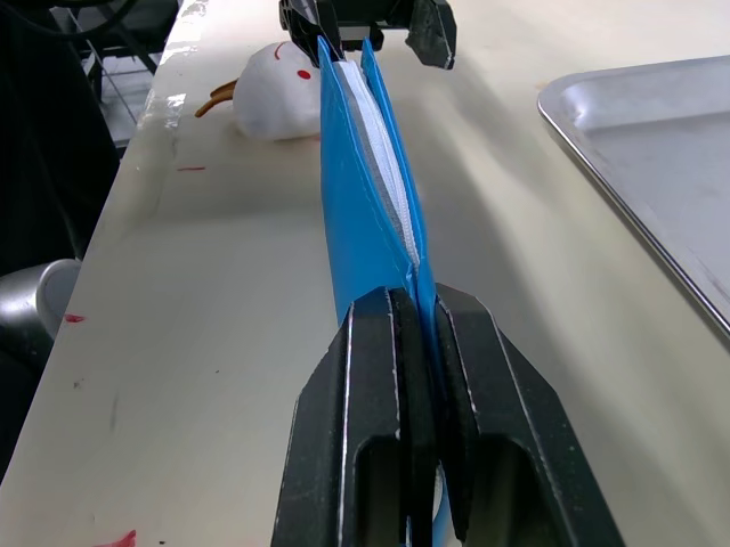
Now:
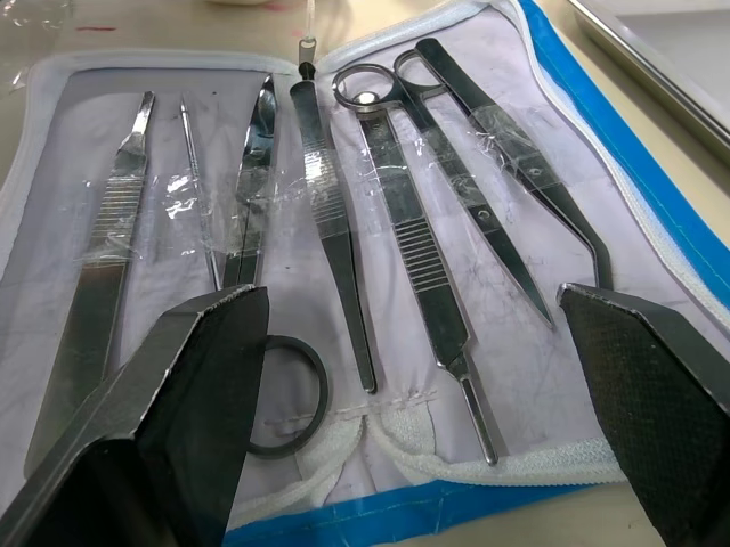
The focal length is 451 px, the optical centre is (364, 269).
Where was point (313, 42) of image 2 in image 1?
hidden
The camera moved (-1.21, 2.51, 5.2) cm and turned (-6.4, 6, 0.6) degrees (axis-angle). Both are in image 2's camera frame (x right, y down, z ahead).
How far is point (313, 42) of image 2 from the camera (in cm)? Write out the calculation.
Match in image 1: hidden, so can't triangulate
Depth by eye ≈ 17.0 cm
